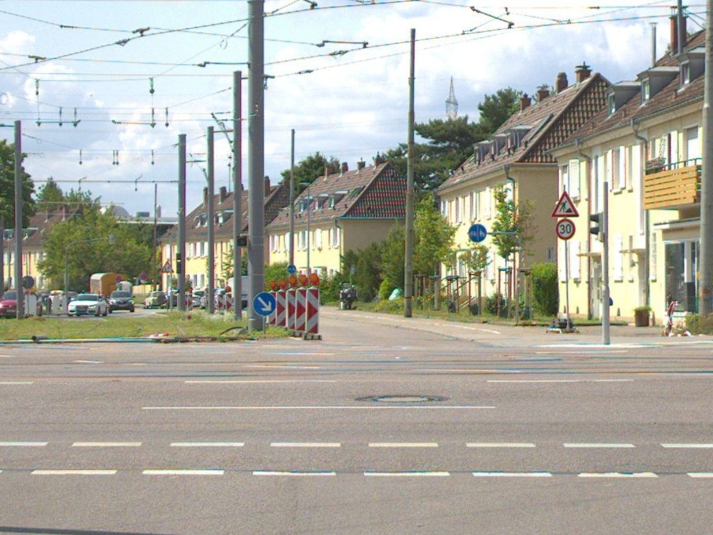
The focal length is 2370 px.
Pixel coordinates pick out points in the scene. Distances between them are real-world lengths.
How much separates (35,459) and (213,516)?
11.0 ft

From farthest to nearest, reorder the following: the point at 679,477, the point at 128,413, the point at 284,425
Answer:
the point at 128,413 > the point at 284,425 > the point at 679,477

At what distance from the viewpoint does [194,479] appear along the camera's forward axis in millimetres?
14953

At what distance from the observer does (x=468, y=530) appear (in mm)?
12606

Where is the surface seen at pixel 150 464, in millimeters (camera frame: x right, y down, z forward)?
(-1360, 1297, 15737)

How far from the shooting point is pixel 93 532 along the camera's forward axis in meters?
12.4

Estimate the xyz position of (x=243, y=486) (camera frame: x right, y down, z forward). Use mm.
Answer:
(-693, 1329, 14523)

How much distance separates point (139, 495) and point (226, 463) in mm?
1714

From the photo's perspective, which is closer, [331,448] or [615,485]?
[615,485]

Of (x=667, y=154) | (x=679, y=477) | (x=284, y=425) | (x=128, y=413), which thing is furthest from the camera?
(x=667, y=154)

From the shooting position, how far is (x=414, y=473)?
15.3 metres

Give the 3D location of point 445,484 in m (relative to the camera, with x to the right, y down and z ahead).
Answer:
(0.55, 1.34, 14.66)

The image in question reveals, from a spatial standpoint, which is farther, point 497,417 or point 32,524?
point 497,417

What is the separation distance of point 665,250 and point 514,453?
189 ft

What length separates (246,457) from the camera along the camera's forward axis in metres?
16.3

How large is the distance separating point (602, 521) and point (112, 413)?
7.49 metres

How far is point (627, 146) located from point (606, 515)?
220ft

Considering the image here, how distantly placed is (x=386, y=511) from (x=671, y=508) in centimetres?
173

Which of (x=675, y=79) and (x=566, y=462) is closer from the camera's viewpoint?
(x=566, y=462)

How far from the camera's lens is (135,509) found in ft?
44.0

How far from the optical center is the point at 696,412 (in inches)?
780

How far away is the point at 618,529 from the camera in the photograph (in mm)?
12776

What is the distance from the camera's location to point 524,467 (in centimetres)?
1568
